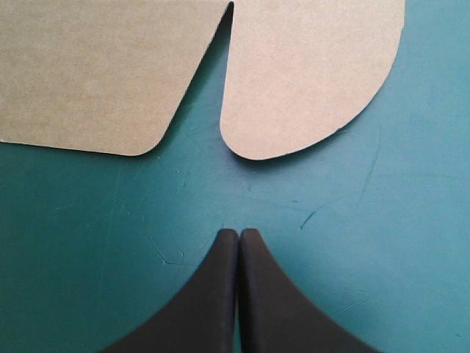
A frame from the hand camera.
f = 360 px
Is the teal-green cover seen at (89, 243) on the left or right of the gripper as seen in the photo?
That's left.
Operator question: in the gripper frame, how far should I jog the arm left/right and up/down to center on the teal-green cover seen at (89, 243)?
You'd move 83 mm left and 43 mm down.
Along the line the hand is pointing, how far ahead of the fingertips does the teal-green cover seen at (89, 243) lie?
About 71 mm, forward only.
